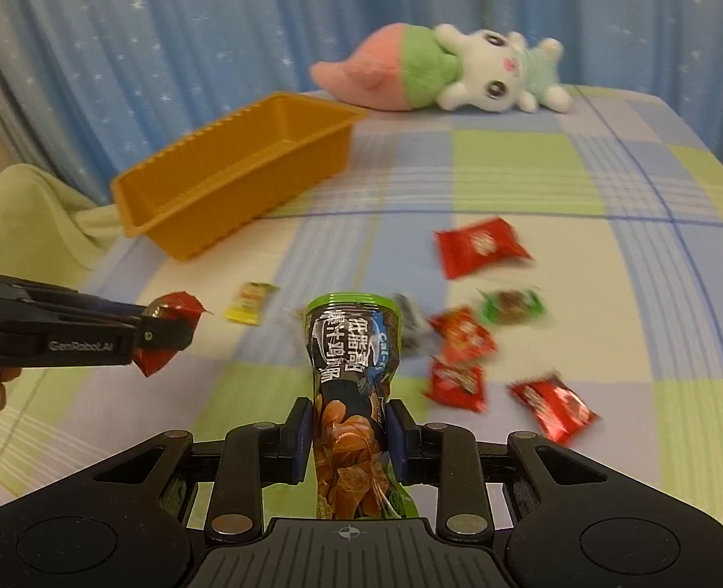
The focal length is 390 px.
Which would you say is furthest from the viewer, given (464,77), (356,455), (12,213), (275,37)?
(12,213)

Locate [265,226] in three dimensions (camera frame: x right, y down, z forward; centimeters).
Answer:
(-9.7, -6.9, 39.4)

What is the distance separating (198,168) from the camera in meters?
0.48

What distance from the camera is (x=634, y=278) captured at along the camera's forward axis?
0.849 ft

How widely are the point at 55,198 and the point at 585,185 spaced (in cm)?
136.0

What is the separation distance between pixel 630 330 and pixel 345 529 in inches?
10.12

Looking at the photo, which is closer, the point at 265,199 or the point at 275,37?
the point at 265,199

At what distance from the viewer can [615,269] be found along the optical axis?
10.61 inches

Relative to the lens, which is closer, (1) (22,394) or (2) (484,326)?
(2) (484,326)

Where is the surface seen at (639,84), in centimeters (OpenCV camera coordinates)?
(51.9, -39.5, 53.6)

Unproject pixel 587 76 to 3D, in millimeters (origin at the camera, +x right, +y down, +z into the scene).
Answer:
(425, -411, 583)

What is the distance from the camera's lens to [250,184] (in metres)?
0.36

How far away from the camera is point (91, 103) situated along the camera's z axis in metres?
0.86

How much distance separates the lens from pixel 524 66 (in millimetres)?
448

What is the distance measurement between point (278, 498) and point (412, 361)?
0.388 ft

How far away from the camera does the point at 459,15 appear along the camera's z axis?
54.9 centimetres

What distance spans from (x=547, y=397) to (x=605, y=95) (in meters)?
0.58

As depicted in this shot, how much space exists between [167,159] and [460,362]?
0.44 meters

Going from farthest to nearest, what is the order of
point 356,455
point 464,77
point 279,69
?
point 279,69, point 464,77, point 356,455

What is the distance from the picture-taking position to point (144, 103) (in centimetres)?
90.1

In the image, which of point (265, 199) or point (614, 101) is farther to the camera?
point (614, 101)

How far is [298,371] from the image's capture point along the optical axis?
264 millimetres

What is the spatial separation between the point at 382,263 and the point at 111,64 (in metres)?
1.04
